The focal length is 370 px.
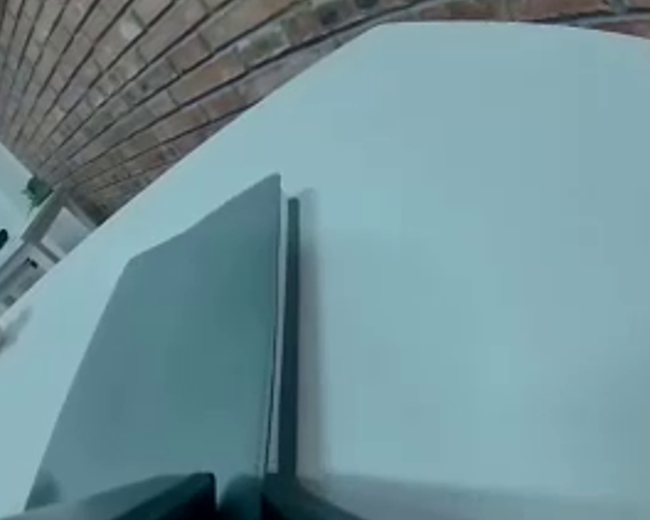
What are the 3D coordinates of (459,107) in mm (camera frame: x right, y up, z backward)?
(86, 96, -230)

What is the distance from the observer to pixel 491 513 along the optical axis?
0.084 meters

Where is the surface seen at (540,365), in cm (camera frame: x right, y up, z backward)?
(6.7, -3.0, -10.7)

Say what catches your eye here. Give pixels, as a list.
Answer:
- notebook [183,353]

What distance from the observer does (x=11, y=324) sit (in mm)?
395

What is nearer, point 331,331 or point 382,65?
point 331,331

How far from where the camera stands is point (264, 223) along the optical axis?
0.191 metres

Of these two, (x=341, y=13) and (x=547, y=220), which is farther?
(x=341, y=13)

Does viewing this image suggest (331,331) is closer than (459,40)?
Yes

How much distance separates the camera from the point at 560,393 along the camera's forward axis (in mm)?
99

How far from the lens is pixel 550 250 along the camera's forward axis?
13.3 cm

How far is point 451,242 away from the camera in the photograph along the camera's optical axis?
157mm

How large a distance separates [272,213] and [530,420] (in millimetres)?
149

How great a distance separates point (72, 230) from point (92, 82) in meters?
1.295

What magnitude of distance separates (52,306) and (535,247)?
1.447 feet

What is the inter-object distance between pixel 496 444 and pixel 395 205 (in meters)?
0.123

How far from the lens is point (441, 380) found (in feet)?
0.386

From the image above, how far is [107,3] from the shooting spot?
597 mm
